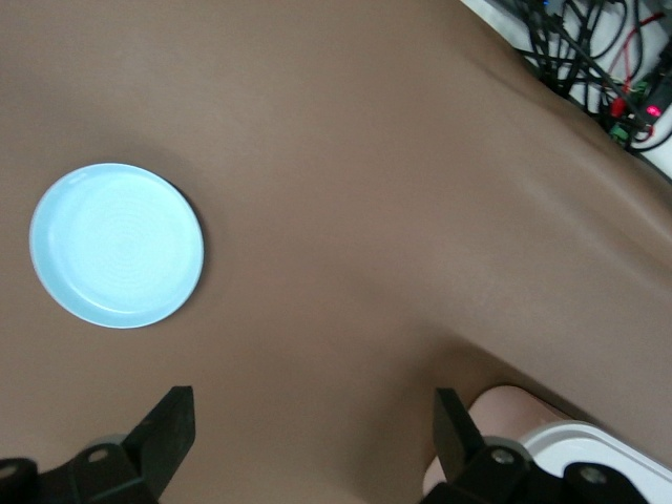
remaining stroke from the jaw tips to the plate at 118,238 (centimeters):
30.4
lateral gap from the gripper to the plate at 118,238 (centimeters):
left: 24.3
